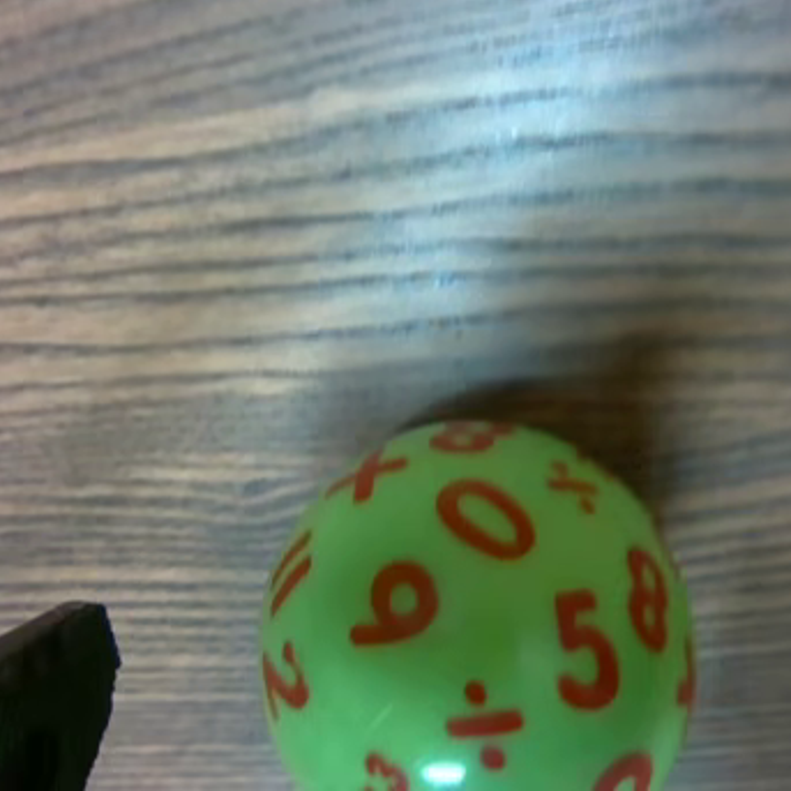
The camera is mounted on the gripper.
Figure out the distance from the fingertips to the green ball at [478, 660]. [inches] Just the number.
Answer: 0.4
